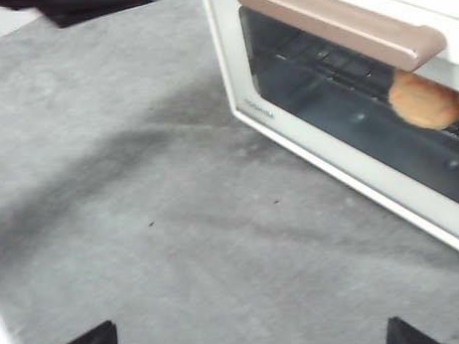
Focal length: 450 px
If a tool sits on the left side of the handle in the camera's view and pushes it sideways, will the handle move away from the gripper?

yes

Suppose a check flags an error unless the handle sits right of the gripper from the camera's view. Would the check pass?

yes

